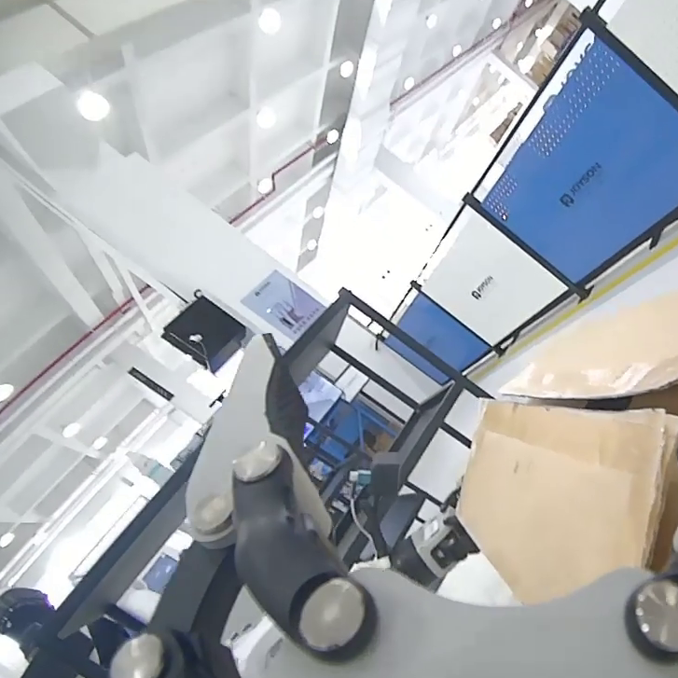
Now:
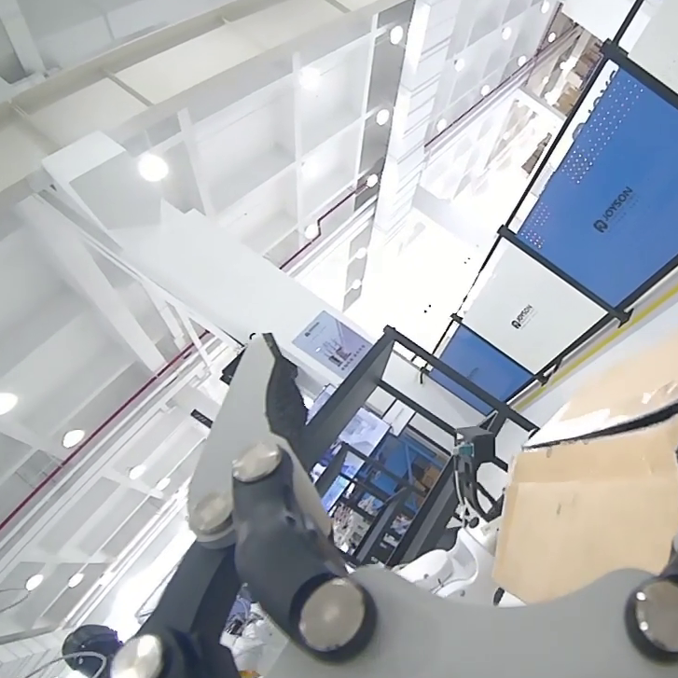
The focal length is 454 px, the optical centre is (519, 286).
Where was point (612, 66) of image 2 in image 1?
[589, 37]
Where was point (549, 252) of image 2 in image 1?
[514, 223]
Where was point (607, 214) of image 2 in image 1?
[574, 189]
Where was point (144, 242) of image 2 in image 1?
[80, 186]
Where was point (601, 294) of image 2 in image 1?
[563, 269]
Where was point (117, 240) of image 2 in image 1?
[51, 182]
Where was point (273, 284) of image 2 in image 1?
[223, 240]
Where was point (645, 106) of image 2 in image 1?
[620, 82]
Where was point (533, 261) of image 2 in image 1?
[497, 232]
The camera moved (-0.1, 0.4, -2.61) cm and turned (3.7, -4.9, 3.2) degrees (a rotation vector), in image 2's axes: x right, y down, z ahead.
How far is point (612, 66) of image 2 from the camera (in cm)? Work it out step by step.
Same point in image 1: (589, 37)
Lens distortion: too large to triangulate
Estimated depth ≈ 223.1 cm
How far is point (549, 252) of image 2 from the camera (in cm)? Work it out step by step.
Same point in image 1: (514, 223)
Lens distortion: small
With the camera's turn undone = (514, 223) rotated by (-3.7, 4.9, -3.2) degrees = (550, 252)
Disparity in x = 550 - 549 = 1 px, too small to triangulate
Estimated depth ≈ 328.0 cm
